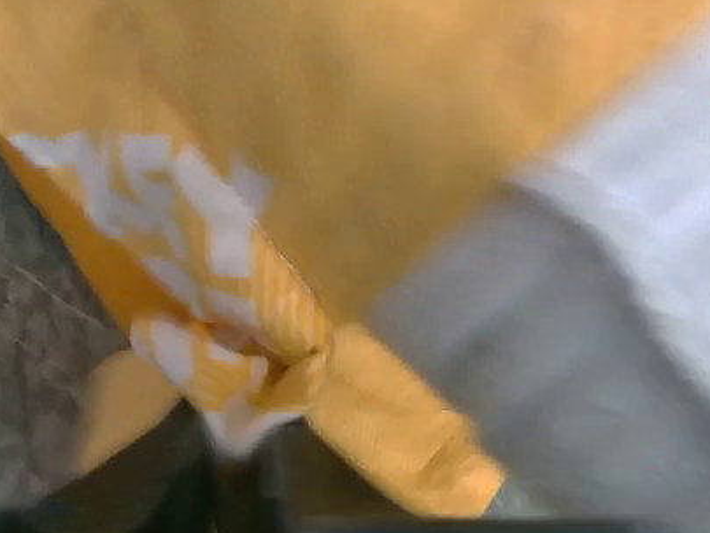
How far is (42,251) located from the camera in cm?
21.6

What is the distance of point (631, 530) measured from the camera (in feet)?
0.114

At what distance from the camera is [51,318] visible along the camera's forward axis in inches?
8.31

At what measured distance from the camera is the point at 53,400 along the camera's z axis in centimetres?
20.3

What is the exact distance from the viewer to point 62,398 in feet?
0.674

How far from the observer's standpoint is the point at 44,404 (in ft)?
0.661
